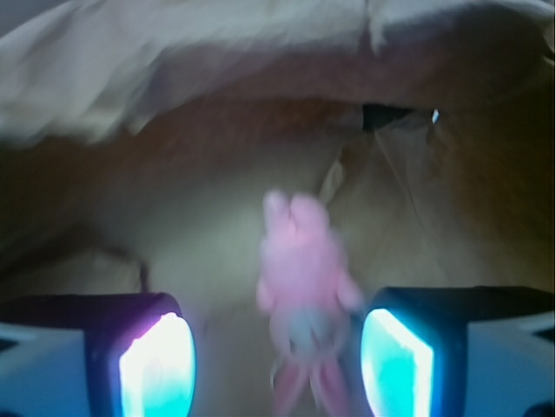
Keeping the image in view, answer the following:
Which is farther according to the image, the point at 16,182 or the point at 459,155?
the point at 459,155

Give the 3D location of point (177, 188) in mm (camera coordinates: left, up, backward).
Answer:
(46, 13, -152)

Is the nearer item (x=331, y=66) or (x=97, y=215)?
(x=331, y=66)

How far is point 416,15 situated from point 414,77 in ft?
0.116

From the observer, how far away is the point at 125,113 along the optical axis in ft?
0.199

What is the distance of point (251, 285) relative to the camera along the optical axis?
0.488ft

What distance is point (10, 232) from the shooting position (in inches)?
5.09

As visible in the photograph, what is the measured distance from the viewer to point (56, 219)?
0.139m

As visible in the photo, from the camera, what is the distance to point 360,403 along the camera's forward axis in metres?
0.132

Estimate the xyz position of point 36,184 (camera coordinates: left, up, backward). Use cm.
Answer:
(9.6, 1.2, -11.4)

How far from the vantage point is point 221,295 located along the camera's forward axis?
0.484ft

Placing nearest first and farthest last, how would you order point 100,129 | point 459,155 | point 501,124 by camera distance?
point 100,129 → point 501,124 → point 459,155

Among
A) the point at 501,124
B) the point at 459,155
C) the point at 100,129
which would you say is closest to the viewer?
the point at 100,129

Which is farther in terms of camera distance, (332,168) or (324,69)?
(332,168)

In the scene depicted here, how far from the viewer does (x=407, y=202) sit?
0.502ft

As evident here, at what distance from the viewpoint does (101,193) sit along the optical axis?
0.140 metres

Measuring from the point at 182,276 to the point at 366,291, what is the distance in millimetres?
95

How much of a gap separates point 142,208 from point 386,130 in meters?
0.135

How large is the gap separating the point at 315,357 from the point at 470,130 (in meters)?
0.119

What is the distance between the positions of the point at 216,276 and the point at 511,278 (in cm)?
14.5

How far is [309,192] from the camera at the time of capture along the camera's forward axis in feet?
0.511

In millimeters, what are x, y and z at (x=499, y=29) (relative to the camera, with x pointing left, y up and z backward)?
(-42, 32, -45)

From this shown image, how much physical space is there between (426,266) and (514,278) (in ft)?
0.133
